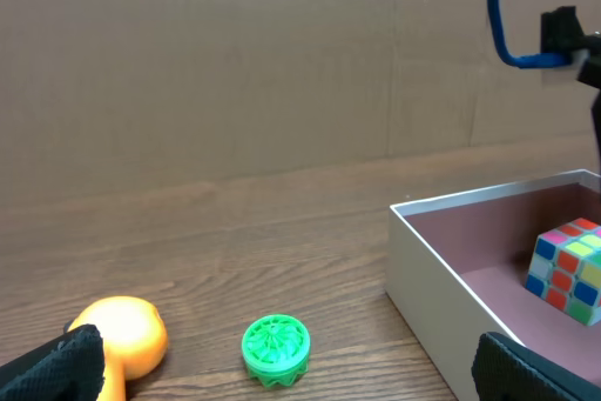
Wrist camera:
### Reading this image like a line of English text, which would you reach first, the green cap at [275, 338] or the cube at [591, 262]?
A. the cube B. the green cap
B.

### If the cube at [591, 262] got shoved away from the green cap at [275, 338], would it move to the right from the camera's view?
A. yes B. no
A.

